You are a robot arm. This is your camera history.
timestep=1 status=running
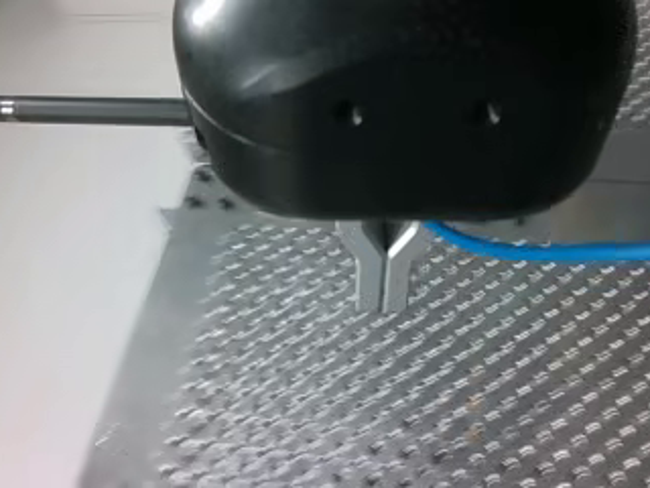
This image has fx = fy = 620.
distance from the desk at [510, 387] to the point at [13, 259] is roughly 0.898m
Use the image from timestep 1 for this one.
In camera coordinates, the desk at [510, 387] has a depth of 0.399m.
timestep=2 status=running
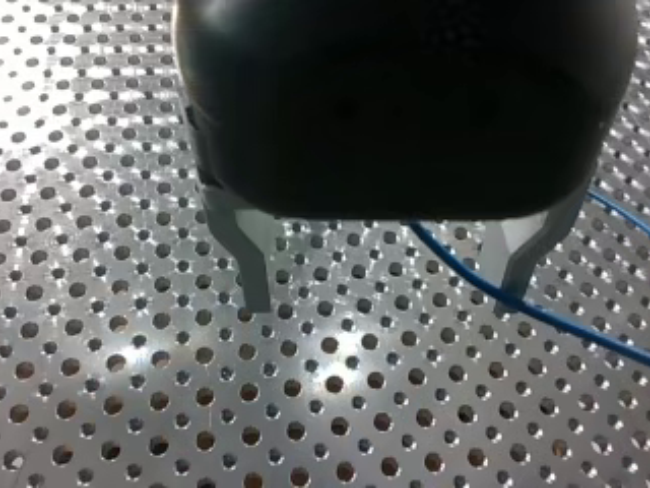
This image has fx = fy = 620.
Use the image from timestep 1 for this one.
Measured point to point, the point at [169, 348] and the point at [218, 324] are 0.039m apart.
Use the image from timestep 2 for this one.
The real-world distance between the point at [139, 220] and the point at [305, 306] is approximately 0.101m.
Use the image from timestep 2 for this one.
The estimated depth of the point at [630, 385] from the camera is 0.298m.
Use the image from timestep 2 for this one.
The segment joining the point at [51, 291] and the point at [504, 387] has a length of 0.225m.
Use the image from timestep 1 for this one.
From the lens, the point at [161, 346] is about 0.456m away.
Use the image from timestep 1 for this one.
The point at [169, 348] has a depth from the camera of 0.454m.
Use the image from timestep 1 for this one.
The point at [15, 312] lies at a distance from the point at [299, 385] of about 0.711m.
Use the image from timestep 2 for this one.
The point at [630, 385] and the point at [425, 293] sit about 0.108m from each other.
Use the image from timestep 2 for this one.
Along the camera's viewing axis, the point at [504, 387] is 0.293m out.
